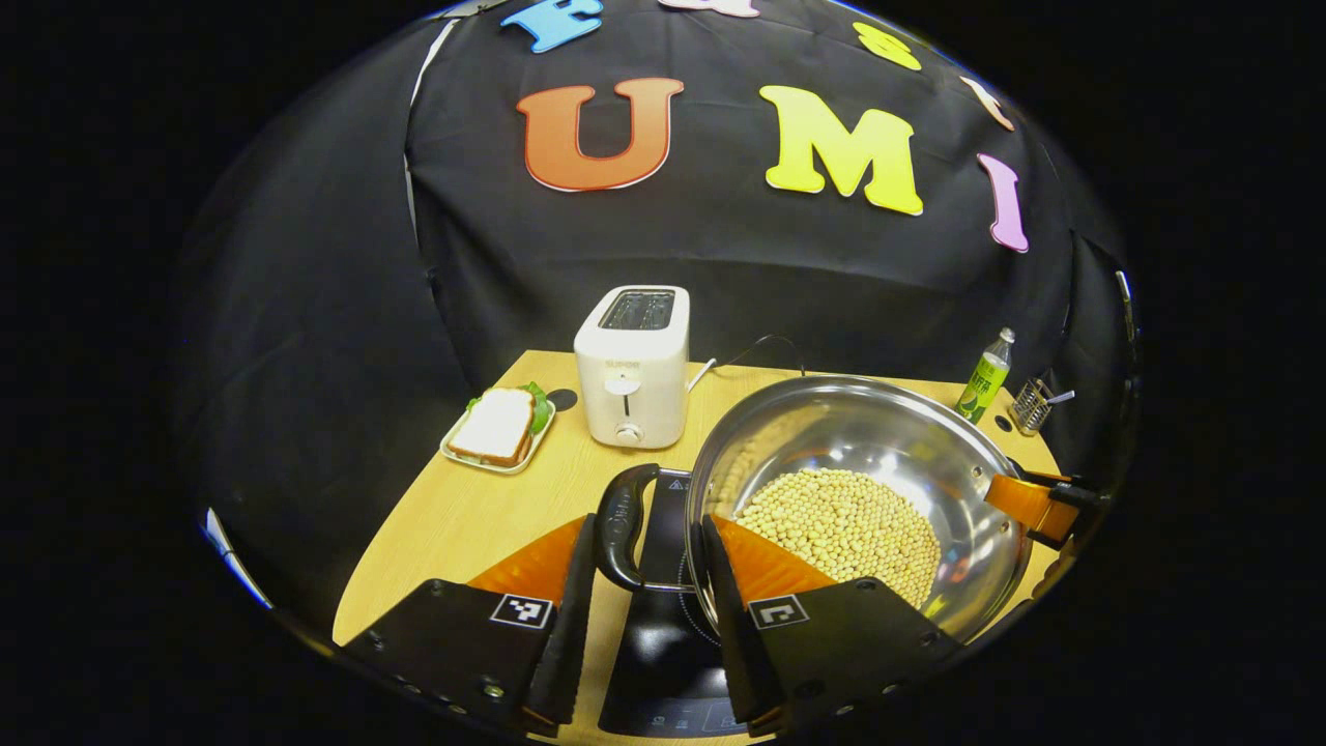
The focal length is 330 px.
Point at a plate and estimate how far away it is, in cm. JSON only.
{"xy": [503, 469], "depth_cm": 33.0}
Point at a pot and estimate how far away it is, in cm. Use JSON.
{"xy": [854, 423], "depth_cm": 22.1}
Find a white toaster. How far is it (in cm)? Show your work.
Location: (633, 338)
Edges: (577, 365), (685, 367)
Span in pixels = sqrt((685 - 577)^2 + (367 - 365)^2) = 108 px
Real span ≈ 11.0 cm
Depth = focal length * real span / span in pixels = 330 * 11.0 / 108 = 33.6 cm
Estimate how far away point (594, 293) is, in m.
0.590
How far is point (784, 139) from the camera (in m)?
0.412
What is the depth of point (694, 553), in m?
0.118
